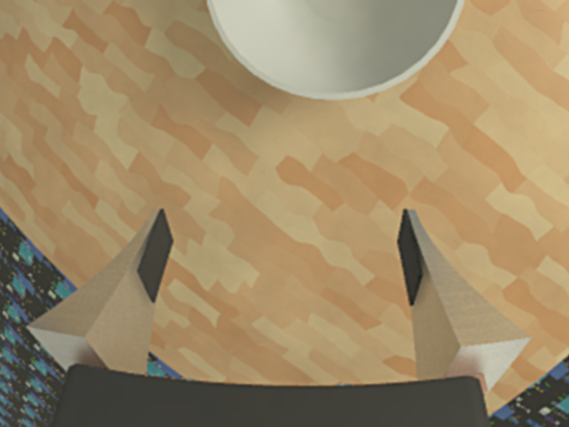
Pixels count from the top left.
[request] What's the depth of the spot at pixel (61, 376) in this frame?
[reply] It's about 177.9cm away.
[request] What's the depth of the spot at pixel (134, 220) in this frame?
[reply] It's about 31.3cm away.
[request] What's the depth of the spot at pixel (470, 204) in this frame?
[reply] It's about 23.7cm away.
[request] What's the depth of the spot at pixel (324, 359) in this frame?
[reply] It's about 31.1cm away.
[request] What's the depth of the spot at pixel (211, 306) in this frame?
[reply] It's about 32.2cm away.
